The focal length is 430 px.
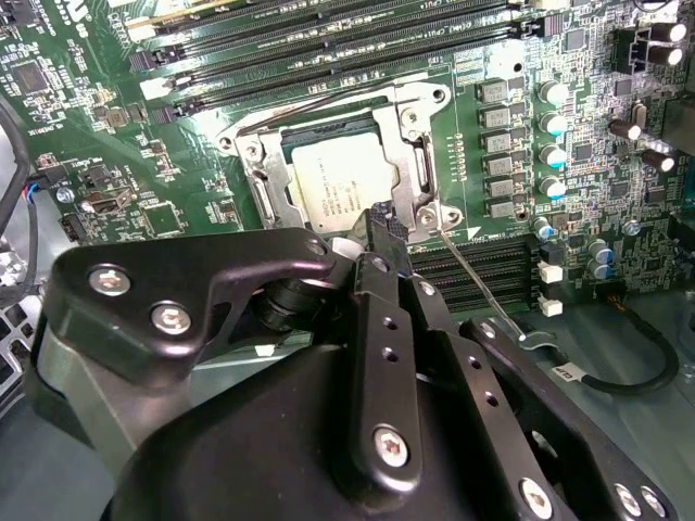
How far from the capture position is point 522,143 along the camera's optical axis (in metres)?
0.185

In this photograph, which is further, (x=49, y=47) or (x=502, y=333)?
(x=49, y=47)

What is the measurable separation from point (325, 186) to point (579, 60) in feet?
0.372

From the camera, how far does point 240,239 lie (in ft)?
0.342

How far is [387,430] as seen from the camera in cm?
6.9

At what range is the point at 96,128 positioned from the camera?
19.1 centimetres

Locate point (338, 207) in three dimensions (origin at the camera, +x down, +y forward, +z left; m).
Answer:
(-0.022, 0.195, 0.003)

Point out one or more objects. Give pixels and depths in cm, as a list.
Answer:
- cpu cover (417, 164): 18.5 cm

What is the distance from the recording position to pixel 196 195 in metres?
0.205

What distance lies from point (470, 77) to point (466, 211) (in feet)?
0.193

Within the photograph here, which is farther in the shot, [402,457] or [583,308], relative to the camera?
[583,308]

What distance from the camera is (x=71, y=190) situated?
0.679 feet

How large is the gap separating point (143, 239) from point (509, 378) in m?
0.187

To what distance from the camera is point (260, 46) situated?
0.552ft

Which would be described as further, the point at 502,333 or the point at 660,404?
the point at 660,404

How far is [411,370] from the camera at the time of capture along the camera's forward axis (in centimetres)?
8.6

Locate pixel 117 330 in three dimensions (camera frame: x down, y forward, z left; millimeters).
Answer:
(12, 67, 36)
